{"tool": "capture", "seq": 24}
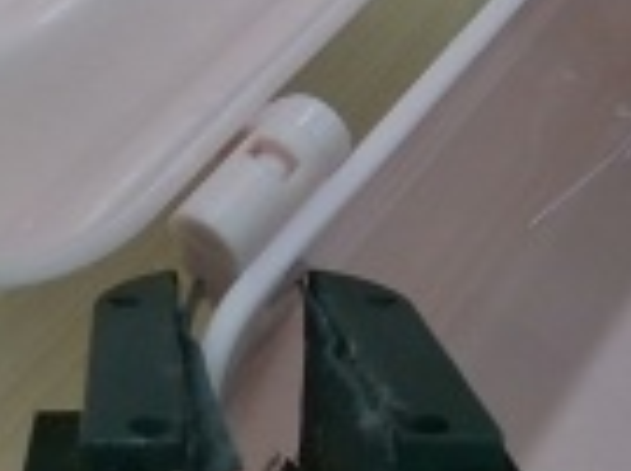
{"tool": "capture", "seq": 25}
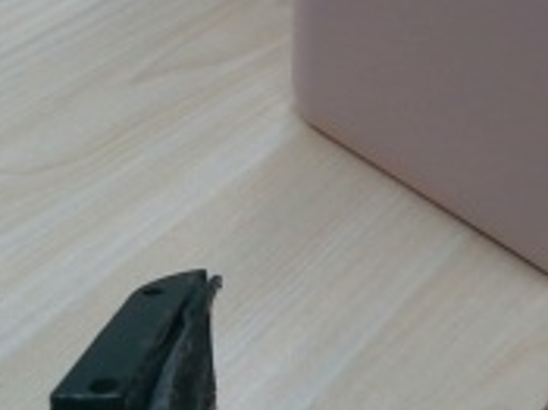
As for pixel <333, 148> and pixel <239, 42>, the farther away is pixel <239, 42>.
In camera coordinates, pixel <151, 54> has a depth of 12 in.
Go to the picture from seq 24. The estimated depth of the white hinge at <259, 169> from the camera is 4 in.
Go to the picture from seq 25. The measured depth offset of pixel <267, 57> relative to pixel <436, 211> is 2 in.
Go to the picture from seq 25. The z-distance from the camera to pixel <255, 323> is 9 in.
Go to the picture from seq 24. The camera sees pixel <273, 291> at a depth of 4 in.
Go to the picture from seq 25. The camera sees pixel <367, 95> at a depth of 10 in.
